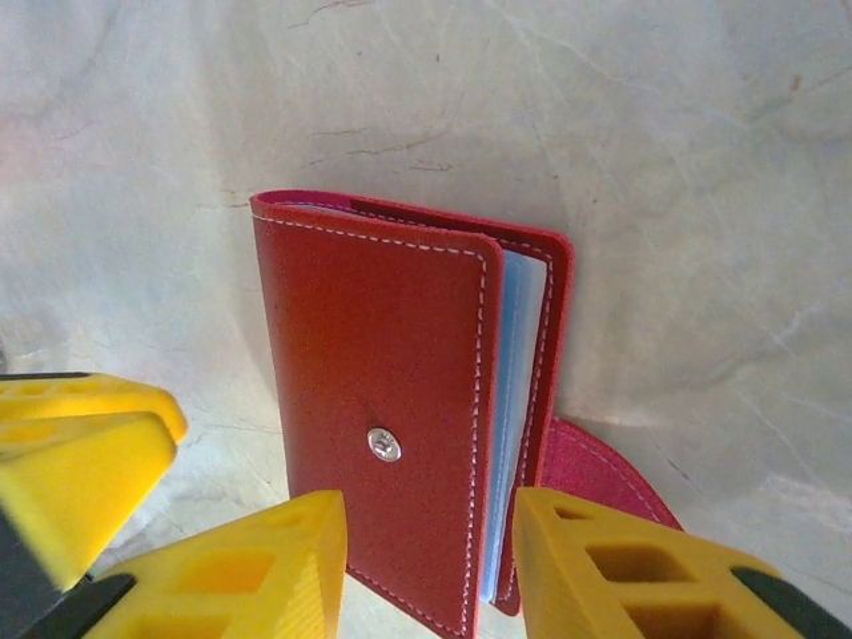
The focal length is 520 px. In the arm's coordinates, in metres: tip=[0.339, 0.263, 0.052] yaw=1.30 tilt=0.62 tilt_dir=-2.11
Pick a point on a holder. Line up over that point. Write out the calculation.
Holder: pixel (373, 358)
Going straight down, the gripper lands at: (480, 467)
Gap right in the image ~ -0.026 m
Gap up in the image ~ 0.020 m
Image right, in the arm's axes = (cos(yaw), sin(yaw)) = (cos(1.30), sin(1.30)) = (0.267, 0.964)
Image up, in the arm's axes = (-sin(yaw), cos(yaw)) = (-0.964, 0.267)
Move = gap right * image right + gap up * image up = -0.026 * (0.267, 0.964) + 0.020 * (-0.964, 0.267) = (-0.026, -0.020) m
Target = tip + move = (0.339, 0.263) + (-0.026, -0.020) = (0.313, 0.243) m
Length of the move = sqrt((-0.026)**2 + (-0.020)**2) = 0.033 m
Lined up to begin with (within 0.02 m)? 0.033 >= 0.02, so no
